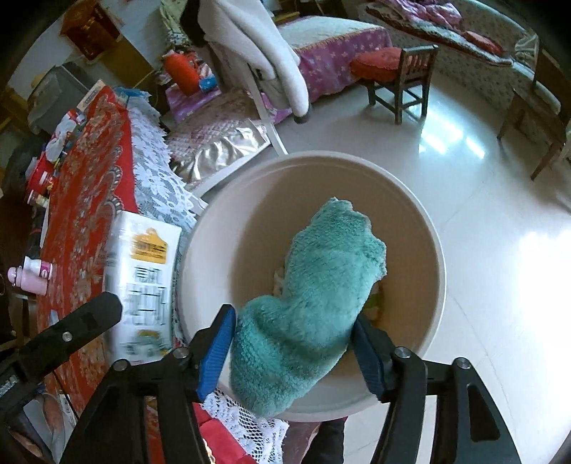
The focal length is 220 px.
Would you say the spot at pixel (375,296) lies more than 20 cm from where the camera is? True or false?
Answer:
true
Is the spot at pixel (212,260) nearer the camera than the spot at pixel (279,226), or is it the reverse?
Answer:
the spot at pixel (212,260)
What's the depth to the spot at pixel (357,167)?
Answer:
20.3 cm
